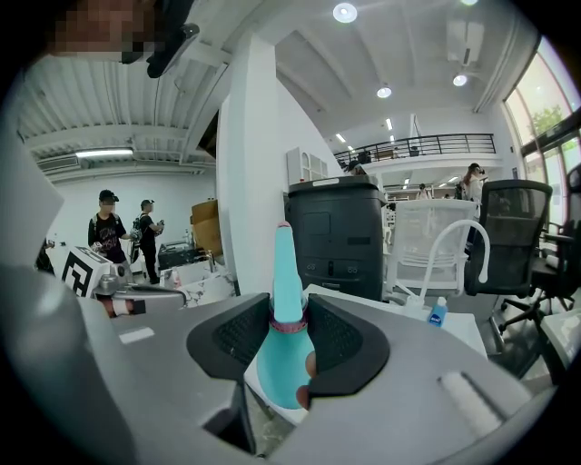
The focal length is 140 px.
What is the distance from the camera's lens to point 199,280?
2.923 ft

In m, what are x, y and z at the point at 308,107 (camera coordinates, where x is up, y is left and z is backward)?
(4.903, -0.697, -4.459)

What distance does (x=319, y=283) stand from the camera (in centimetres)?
75.8

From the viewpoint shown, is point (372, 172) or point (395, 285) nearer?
point (395, 285)

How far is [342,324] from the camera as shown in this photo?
60mm

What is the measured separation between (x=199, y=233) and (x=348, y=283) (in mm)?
1604

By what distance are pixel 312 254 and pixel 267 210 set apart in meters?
0.353

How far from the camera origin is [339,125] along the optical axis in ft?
15.746

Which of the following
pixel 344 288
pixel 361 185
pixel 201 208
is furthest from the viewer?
pixel 201 208

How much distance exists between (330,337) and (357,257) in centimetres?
67.5

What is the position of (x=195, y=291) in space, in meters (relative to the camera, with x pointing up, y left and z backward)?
(-0.371, 0.556, -0.661)

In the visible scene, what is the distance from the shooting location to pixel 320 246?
28.95 inches

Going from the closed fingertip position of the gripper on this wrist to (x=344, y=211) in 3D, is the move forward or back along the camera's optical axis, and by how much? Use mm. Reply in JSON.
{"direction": "forward", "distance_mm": 559}

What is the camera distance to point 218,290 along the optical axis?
0.763 m

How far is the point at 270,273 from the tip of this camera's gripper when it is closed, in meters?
0.633

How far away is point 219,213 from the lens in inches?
56.37

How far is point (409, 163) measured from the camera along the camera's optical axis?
12.576 ft

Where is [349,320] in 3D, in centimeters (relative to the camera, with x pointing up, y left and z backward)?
(-4.6, -3.0, -5.8)

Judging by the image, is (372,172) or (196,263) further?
(372,172)

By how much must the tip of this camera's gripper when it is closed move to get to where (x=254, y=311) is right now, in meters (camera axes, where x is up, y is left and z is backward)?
(0.000, 0.016, 0.029)

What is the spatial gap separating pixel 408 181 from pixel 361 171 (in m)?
4.436

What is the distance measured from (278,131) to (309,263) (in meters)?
0.811

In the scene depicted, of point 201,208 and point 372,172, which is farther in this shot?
point 372,172

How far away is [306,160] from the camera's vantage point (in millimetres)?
2113

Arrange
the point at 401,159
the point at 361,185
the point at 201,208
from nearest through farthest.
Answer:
the point at 361,185, the point at 201,208, the point at 401,159

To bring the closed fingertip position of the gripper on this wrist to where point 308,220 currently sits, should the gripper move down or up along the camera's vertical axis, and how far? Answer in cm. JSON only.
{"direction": "up", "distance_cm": 9.9}

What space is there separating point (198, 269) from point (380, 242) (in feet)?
4.223
